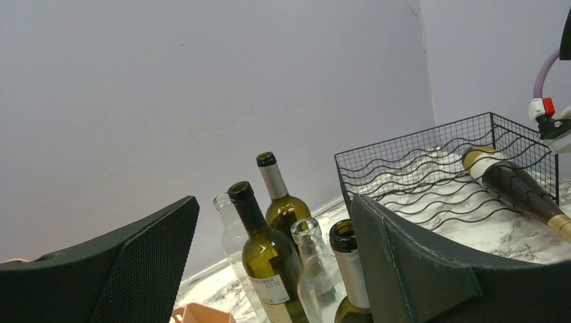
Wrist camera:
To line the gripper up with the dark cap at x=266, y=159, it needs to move 22 mm left.
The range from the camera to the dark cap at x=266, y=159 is 424 mm.
